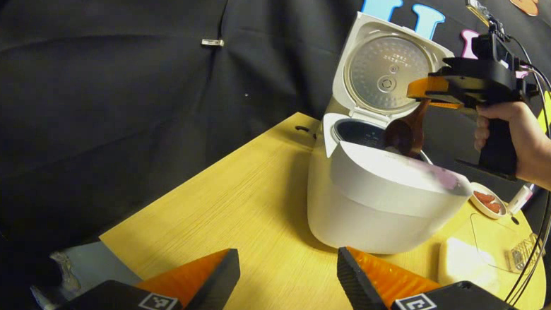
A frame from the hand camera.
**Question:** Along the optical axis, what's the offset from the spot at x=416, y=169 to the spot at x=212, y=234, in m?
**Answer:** The spot at x=212, y=234 is 0.056 meters farther back.

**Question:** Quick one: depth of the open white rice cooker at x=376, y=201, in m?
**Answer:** Approximately 0.240 meters.

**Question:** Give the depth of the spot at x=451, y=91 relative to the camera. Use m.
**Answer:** It's 0.212 meters away.

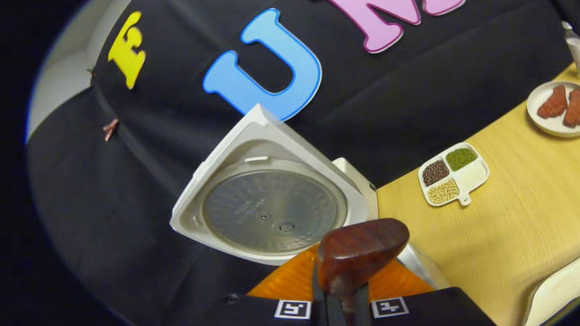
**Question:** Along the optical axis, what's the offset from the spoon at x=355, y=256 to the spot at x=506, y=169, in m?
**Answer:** The spot at x=506, y=169 is 0.193 meters farther back.

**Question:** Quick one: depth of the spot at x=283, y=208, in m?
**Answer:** Approximately 0.263 meters.

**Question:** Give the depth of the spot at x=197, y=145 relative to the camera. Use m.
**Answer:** It's 0.694 meters away.

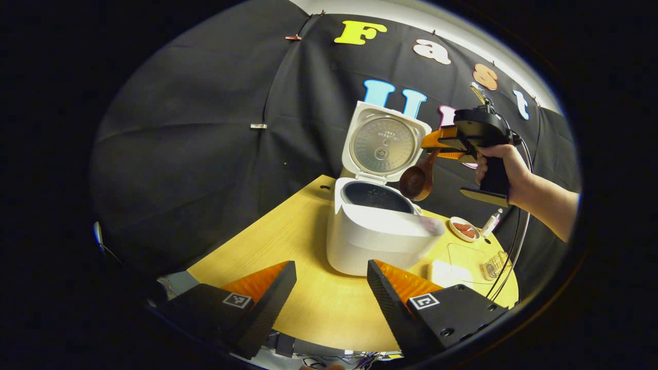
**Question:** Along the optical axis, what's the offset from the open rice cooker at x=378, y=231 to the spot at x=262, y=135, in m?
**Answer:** The spot at x=262, y=135 is 0.575 meters farther back.

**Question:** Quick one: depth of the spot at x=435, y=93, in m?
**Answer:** Approximately 0.574 meters.

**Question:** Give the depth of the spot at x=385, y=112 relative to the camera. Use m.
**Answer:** It's 0.375 meters away.

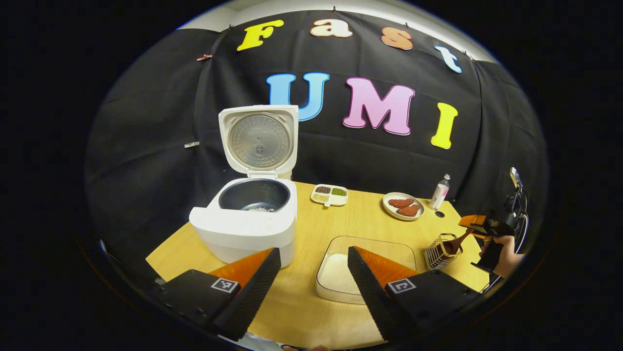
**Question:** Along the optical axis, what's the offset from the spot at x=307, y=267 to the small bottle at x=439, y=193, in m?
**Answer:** The small bottle at x=439, y=193 is 0.193 meters farther back.

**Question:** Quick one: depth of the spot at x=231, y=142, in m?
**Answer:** Approximately 0.419 meters.

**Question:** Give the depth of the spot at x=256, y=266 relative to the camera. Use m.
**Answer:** It's 0.102 meters away.

